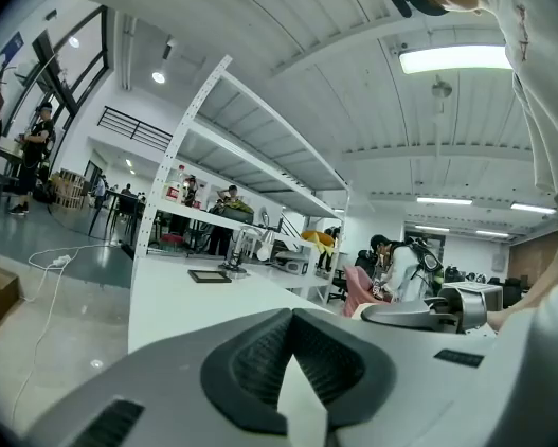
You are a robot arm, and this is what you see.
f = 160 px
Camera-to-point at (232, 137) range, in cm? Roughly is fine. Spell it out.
one hundred forty centimetres
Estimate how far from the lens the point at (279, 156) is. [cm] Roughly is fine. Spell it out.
one hundred sixty-three centimetres
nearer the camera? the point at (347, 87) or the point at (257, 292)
the point at (257, 292)
